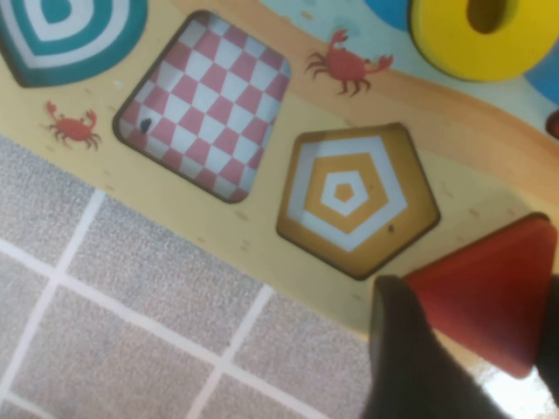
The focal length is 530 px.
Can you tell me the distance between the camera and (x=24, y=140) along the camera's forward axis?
0.416 feet

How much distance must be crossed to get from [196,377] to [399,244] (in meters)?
0.064

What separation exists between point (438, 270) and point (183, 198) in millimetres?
62

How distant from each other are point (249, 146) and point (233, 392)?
0.066 metres

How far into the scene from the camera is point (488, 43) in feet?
0.362

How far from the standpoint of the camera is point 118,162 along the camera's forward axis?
0.415 ft

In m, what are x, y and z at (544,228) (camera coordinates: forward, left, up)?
(0.118, -0.060, -0.003)

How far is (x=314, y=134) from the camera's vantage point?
122 millimetres

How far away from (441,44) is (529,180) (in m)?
0.036

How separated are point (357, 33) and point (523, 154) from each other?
0.046 m

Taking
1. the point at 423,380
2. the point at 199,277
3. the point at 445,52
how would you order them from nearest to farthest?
the point at 423,380 < the point at 445,52 < the point at 199,277

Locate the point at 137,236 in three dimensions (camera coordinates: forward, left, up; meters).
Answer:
(0.135, 0.034, -0.006)

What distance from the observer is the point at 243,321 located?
137 mm

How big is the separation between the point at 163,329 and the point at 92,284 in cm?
2.2

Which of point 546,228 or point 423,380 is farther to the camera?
point 546,228

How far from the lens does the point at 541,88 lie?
11.5 centimetres

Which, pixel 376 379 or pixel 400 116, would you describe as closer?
pixel 376 379

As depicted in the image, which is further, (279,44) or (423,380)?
(279,44)

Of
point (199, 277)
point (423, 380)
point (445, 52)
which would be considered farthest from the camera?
point (199, 277)

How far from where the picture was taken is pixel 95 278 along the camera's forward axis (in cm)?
13.7

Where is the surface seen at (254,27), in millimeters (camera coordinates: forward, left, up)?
(118, 4, 42)

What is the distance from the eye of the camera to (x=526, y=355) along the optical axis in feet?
0.400

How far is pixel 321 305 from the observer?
0.424ft
